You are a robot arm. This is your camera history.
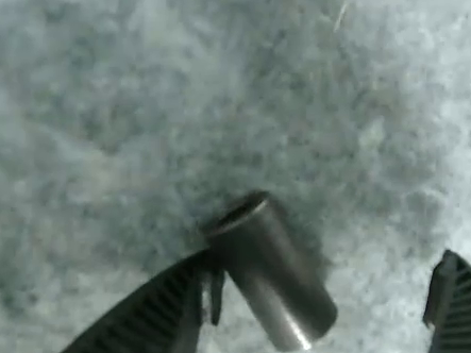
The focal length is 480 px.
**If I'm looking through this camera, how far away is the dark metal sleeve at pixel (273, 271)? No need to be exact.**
Looking through the camera, the dark metal sleeve at pixel (273, 271) is about 102 millimetres away.

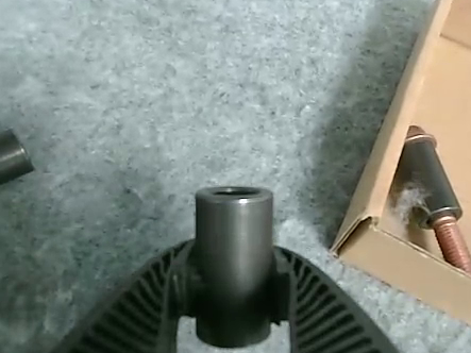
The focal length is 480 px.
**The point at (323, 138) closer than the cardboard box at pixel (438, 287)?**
nope

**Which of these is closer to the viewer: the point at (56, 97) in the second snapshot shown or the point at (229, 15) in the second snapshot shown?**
The nearer to the camera, of the point at (56, 97) in the second snapshot shown and the point at (229, 15) in the second snapshot shown, is the point at (56, 97) in the second snapshot shown.

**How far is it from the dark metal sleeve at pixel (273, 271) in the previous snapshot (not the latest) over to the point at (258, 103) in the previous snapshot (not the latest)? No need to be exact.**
Measured point to point, the dark metal sleeve at pixel (273, 271) in the previous snapshot (not the latest) and the point at (258, 103) in the previous snapshot (not the latest) are 37 millimetres apart.

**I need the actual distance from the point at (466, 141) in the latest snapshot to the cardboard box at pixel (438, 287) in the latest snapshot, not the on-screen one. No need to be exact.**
Straight-line distance, the point at (466, 141) in the latest snapshot to the cardboard box at pixel (438, 287) in the latest snapshot: 88 millimetres.

